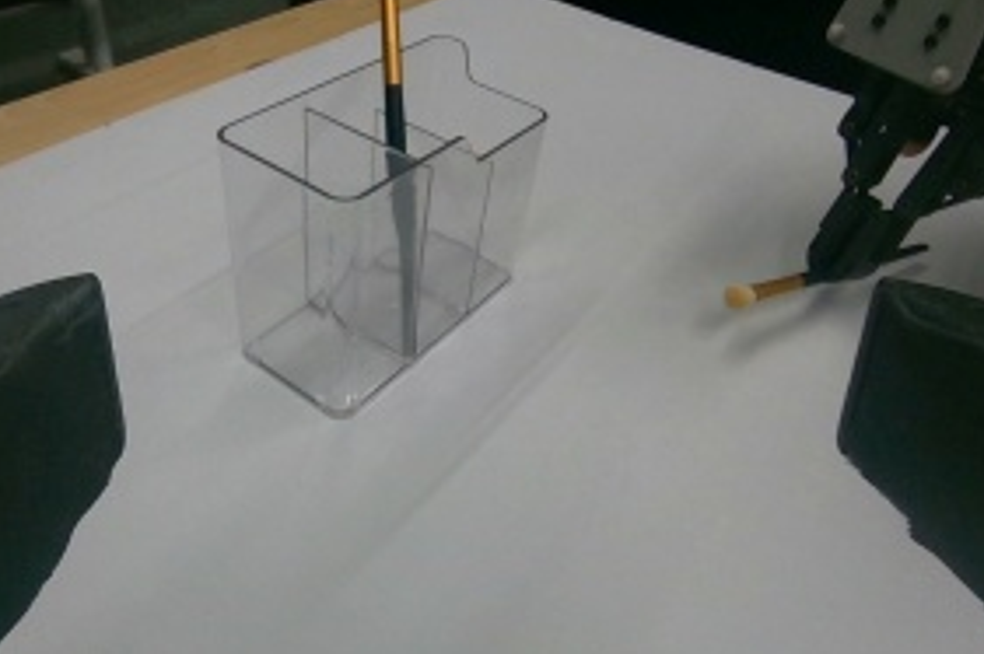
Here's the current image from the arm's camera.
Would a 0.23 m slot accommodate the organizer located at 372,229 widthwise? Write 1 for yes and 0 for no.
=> 1
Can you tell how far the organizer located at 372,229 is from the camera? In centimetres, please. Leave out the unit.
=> 24.5
